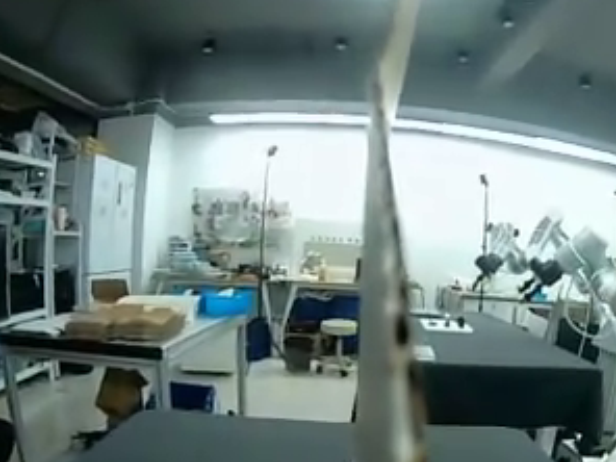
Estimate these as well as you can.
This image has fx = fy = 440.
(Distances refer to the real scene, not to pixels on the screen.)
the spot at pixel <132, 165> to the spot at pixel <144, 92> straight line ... 91 cm
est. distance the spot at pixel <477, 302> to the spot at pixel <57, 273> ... 361 cm
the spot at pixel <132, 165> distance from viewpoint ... 437 cm
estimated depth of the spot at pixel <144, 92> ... 460 cm
